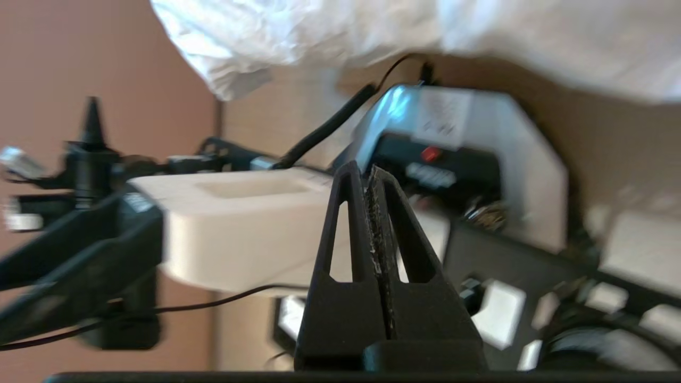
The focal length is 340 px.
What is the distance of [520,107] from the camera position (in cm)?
58.5

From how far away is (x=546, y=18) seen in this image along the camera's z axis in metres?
0.265

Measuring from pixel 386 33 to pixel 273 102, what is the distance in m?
1.105

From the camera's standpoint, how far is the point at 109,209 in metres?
0.322

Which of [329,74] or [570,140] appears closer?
[570,140]

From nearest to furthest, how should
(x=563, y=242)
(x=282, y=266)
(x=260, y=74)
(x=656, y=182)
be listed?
(x=282, y=266) → (x=563, y=242) → (x=656, y=182) → (x=260, y=74)

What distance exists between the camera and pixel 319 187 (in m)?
0.424

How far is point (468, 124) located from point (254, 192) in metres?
0.429

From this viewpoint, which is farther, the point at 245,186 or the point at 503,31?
the point at 245,186

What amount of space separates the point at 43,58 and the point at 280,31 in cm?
114.9

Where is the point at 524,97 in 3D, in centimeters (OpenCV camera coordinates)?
(41.3, -21.8, 77.6)

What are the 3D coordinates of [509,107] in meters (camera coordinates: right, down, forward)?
(0.285, -0.147, 0.584)

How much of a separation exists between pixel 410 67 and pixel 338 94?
309 millimetres

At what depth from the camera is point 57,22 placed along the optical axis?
3.828ft

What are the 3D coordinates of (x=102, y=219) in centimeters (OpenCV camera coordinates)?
(-22.5, 2.4, 32.1)

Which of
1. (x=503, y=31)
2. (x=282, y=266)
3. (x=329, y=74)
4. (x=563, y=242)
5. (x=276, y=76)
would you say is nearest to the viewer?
(x=503, y=31)

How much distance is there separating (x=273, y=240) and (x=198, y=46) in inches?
23.15

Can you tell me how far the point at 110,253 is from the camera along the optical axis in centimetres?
25.5

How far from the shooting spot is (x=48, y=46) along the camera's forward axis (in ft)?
3.818

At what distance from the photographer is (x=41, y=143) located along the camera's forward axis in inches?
47.81

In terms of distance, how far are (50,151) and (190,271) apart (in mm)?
1355

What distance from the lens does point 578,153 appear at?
0.709 m

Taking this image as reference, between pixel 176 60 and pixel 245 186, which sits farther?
pixel 176 60
